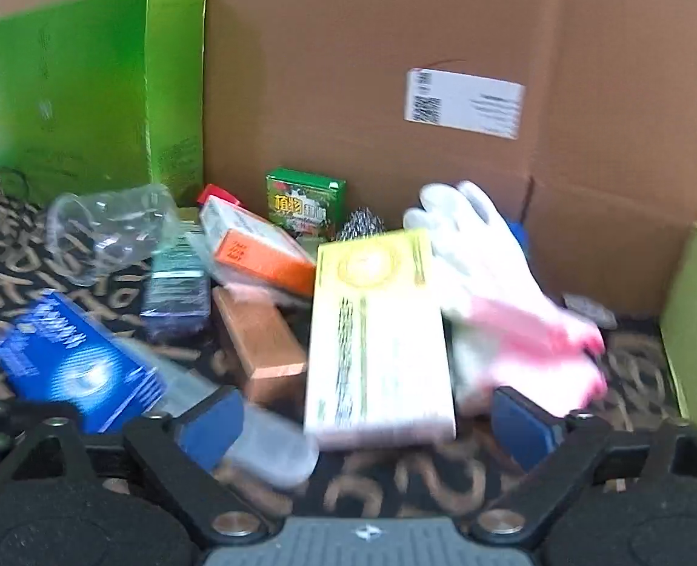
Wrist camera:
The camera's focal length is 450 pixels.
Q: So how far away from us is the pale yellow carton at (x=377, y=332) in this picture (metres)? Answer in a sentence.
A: It's about 0.213 m away.
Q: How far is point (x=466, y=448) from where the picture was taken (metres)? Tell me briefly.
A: Depth: 0.204 m.
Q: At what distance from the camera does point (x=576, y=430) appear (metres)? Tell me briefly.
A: Estimated at 0.081 m.
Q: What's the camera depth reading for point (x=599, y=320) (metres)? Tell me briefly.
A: 0.283 m.
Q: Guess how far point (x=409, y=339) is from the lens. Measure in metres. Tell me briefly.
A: 0.207 m or so.
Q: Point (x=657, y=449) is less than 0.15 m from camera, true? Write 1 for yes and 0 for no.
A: 1
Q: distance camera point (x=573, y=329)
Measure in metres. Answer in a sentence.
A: The depth is 0.204 m.
